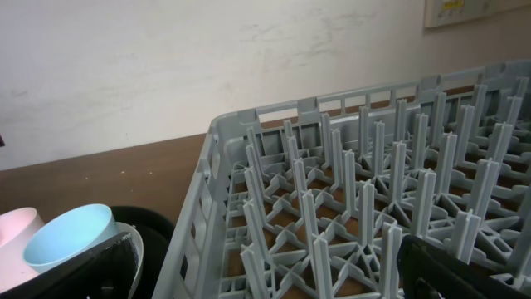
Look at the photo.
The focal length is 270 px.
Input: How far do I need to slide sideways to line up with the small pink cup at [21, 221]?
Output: 273 mm left.
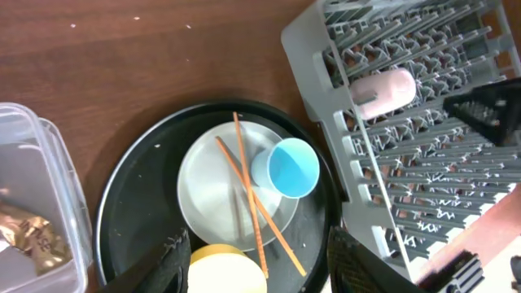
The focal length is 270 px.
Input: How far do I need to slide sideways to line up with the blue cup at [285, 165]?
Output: 34 mm right.
